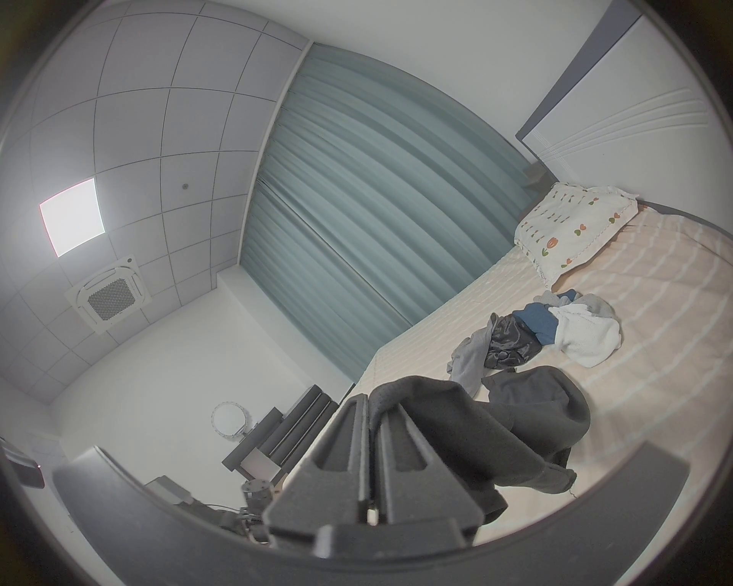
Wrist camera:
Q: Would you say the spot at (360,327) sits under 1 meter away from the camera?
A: no
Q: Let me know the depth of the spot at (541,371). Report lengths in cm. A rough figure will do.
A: The camera is 34 centimeters from the spot at (541,371).
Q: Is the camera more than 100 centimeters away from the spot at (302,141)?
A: yes
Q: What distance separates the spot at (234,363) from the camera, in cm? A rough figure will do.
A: That's 256 centimeters.
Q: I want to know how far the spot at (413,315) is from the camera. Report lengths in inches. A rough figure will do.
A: It's about 78 inches away.
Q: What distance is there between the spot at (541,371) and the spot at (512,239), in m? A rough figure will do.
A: The distance is about 1.29 meters.
